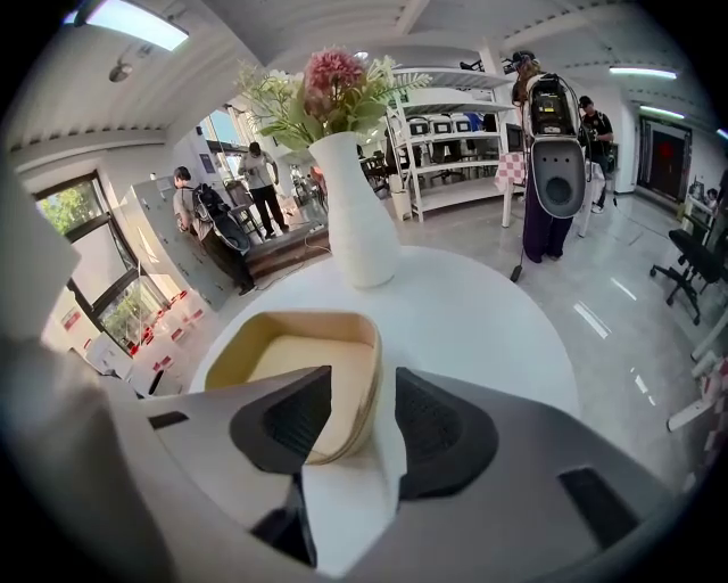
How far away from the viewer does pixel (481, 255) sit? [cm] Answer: 125.9 cm or so.
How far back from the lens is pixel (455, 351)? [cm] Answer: Around 14.0 cm.
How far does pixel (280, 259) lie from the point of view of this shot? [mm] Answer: Somewhere near 2205 mm.
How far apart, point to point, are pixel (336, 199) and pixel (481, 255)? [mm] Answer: Around 1471 mm, point to point.
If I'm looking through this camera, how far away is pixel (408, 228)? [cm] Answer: Maybe 205.3 cm.
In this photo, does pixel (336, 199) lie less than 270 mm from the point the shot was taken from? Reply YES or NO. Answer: YES
